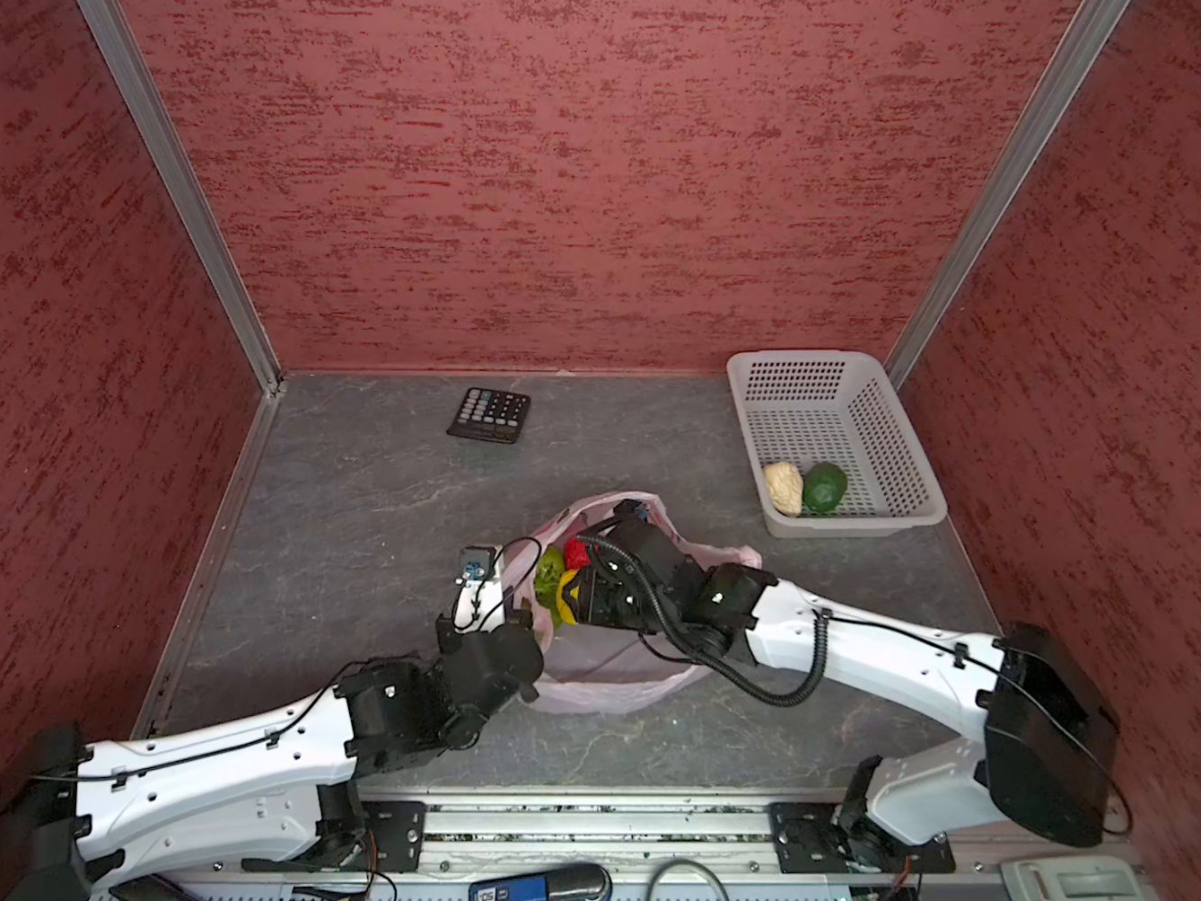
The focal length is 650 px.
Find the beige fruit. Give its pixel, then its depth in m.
(784, 484), 1.012 m
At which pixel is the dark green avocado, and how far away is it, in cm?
(825, 486), 100.1 cm
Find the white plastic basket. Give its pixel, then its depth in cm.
(841, 408), 118.1 cm
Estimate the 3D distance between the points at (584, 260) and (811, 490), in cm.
51.5
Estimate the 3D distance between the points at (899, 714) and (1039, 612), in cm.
25.4
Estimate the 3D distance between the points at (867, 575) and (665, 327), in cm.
53.0
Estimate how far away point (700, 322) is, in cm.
118.2
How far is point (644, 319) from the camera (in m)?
1.17
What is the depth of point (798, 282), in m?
1.11
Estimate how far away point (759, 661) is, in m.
0.58
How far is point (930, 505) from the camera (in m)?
0.95
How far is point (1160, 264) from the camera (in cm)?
73.1
